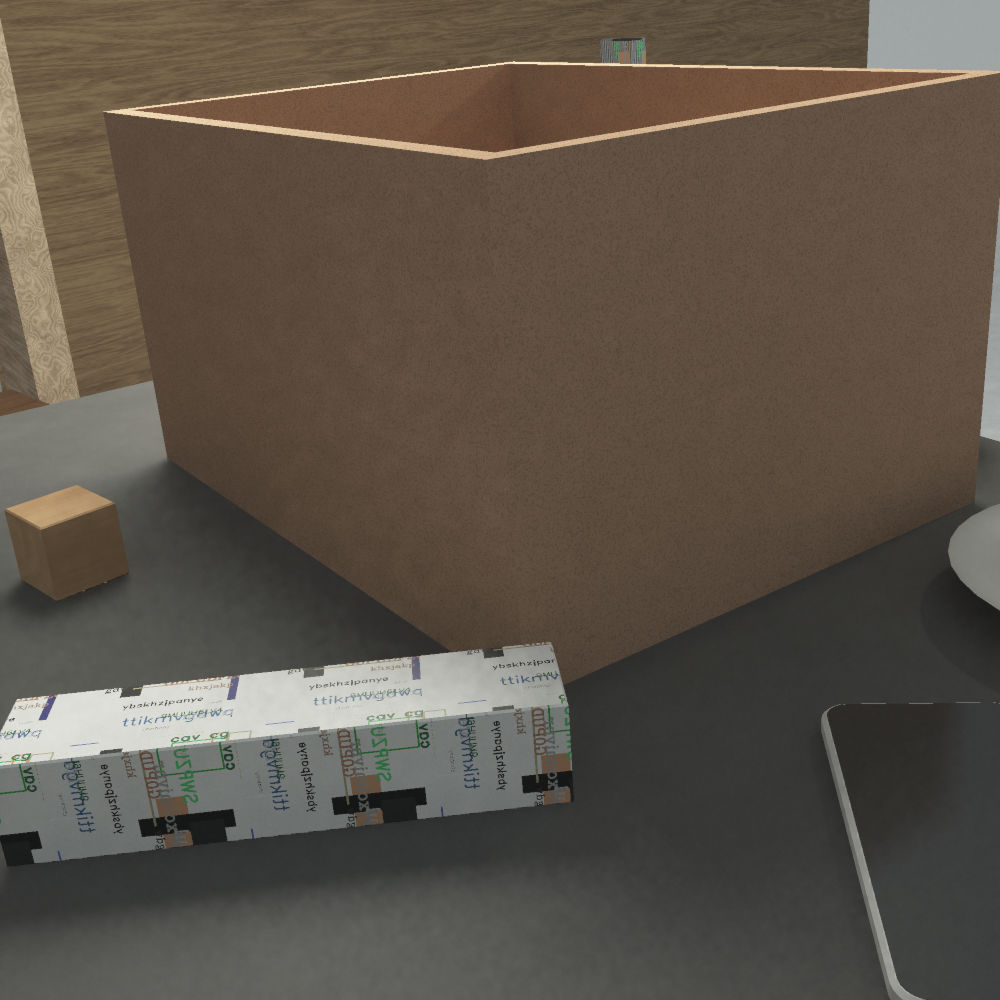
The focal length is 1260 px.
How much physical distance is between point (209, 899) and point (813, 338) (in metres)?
0.345

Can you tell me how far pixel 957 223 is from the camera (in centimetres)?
59.9

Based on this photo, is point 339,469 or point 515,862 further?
point 339,469

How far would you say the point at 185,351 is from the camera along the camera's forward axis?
29.25 inches

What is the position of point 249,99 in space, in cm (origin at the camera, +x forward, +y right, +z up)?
(78.1, -15.6, 24.9)

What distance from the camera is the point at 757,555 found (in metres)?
0.582

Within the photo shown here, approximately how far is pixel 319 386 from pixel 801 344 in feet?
0.739

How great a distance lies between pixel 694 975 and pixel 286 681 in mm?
182

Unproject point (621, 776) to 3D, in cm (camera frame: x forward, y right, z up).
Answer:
(47.0, 4.5, -10.3)

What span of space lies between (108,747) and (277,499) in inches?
10.52

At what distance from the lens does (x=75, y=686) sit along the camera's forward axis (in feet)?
1.838

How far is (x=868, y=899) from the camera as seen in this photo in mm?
390

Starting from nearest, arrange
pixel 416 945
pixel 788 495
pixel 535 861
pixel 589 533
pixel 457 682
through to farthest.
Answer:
pixel 416 945 → pixel 535 861 → pixel 457 682 → pixel 589 533 → pixel 788 495

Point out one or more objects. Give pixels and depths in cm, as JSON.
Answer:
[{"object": "box", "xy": [283, 753], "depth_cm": 43.7}]

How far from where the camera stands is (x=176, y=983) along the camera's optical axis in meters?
0.387

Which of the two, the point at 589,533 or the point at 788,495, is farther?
the point at 788,495

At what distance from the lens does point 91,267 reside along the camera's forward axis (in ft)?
10.129

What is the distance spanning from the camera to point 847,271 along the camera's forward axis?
0.563m
